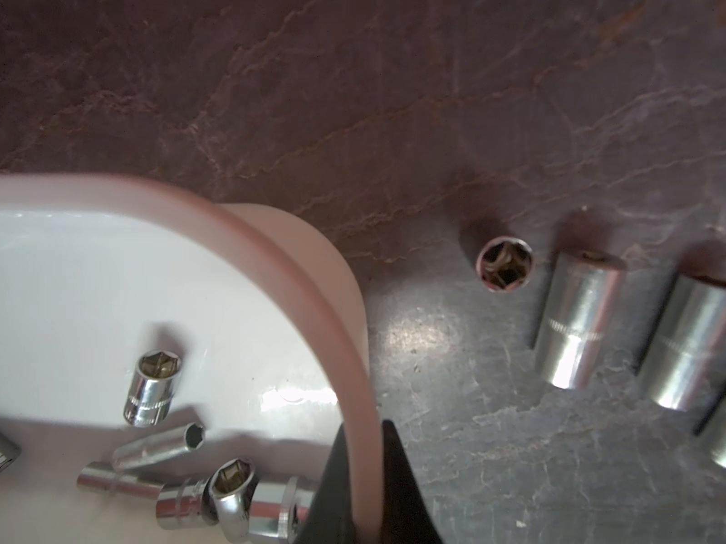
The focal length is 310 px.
1. camera distance: the spot at pixel <623, 436> less than the spot at pixel <691, 325>? Return a boolean.
false
2. Tell me how far into the scene the spot at pixel <533, 435> sits, measured from the camera. No need to be exact.
From the lens, the spot at pixel <533, 435> is about 6 inches away.
3. Find the distance between the spot at pixel <338, 238> and the camera. No need to be exact.
The spot at pixel <338, 238> is at a depth of 5 inches.
4. For this photo, is the spot at pixel <353, 459> or the spot at pixel <74, 289> closer to the camera?
Comparing the spot at pixel <353, 459> and the spot at pixel <74, 289>, the smaller distance from the camera belongs to the spot at pixel <353, 459>.
